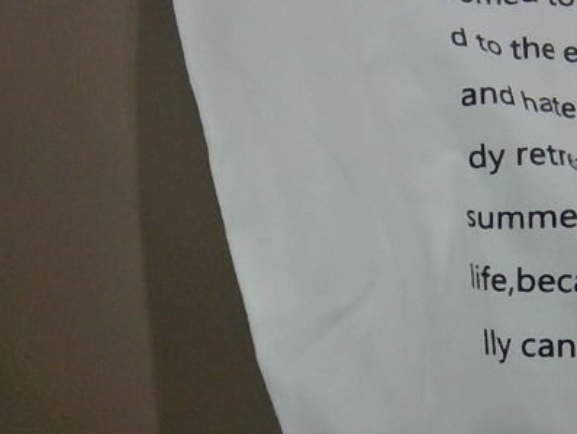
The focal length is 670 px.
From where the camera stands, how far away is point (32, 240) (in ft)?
0.790

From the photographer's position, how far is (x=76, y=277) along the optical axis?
238 mm

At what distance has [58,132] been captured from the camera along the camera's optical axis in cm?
24.8

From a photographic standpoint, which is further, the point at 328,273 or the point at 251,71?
the point at 251,71

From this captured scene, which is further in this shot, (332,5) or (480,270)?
(332,5)

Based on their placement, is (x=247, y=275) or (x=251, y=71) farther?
(x=251, y=71)

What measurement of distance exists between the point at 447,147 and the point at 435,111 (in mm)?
14

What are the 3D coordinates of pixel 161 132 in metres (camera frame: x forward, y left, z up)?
(0.248, 0.045, 0.030)

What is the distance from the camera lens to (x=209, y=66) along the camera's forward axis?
247 millimetres

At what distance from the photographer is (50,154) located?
247mm

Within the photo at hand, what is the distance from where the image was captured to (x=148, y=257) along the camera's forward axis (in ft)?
0.785

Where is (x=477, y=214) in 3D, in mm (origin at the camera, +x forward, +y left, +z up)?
(236, -68, 1)

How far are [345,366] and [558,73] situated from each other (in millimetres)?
137

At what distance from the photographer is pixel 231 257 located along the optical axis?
0.786ft

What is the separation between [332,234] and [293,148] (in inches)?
1.36

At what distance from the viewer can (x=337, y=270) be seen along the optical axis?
0.732 feet

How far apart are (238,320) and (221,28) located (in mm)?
105

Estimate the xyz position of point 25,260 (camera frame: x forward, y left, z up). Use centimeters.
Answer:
(23.9, 8.9, -1.5)

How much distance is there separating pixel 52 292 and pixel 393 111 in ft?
0.442

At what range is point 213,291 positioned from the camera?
23.7cm
